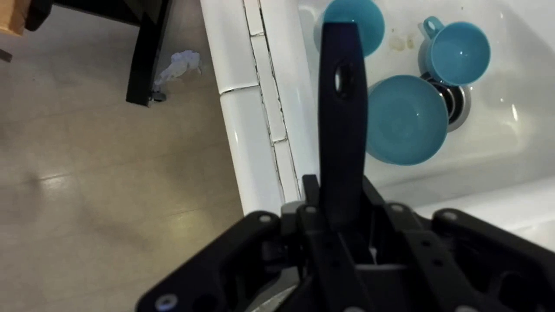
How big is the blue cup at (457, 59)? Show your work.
True size ≈ 10.1 cm
Edge pixels: (457, 22), (457, 85)
Size in pixels = 85 − 22 = 63 px
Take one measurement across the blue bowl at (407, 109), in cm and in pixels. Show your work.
True size ≈ 14.6 cm
Edge pixels: (406, 165), (409, 75)
Size in pixels = √((409 − 406)² + (165 − 75)²) = 90 px
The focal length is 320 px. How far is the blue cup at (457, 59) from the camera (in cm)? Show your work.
Depth = focal length × true size ÷ size in pixels = 320 × 10.1 ÷ 63 = 51.3 cm
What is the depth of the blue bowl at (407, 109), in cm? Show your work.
Depth = focal length × true size ÷ size in pixels = 320 × 14.6 ÷ 90 = 51.9 cm
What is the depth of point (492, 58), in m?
0.561
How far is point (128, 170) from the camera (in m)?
1.238
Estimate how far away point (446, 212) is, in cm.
12.2
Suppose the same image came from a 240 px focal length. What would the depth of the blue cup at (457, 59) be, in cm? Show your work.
Depth = focal length × true size ÷ size in pixels = 240 × 10.1 ÷ 63 = 38.5 cm
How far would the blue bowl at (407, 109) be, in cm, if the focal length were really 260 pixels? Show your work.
Depth = focal length × true size ÷ size in pixels = 260 × 14.6 ÷ 90 = 42.2 cm
